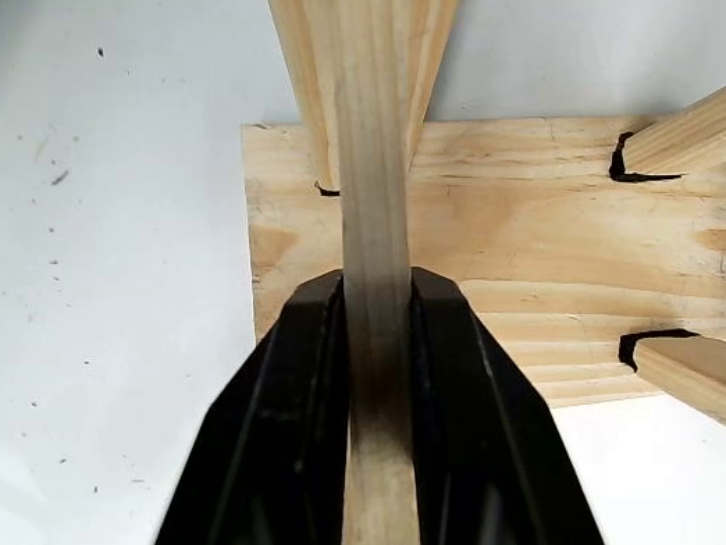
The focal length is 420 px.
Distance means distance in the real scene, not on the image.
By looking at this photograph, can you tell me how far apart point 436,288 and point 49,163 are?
19.0 cm

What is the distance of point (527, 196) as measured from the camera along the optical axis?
0.611ft

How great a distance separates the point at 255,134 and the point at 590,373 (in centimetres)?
18.0

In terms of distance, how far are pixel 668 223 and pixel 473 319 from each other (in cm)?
17.1

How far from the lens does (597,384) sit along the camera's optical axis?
0.617 feet

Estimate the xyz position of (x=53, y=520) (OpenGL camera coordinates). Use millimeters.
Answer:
(-138, -110, -191)

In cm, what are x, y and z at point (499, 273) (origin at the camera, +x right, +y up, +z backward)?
(6.0, 0.0, -18.3)

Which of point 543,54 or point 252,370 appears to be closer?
point 252,370

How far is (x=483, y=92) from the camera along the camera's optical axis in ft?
0.621

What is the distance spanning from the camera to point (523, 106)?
190 millimetres

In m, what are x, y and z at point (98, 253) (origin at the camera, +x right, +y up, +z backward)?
(-0.116, 0.008, -0.187)

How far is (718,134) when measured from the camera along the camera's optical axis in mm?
148

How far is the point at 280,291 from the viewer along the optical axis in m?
0.179

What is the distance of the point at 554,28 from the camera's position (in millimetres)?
194

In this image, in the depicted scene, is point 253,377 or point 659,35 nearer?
point 253,377

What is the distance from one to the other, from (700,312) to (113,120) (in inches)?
10.91

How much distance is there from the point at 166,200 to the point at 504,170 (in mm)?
149

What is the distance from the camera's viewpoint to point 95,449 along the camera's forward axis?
191 mm

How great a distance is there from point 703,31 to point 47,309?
33.0cm

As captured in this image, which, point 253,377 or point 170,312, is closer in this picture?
point 253,377

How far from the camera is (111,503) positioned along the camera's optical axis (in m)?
0.193
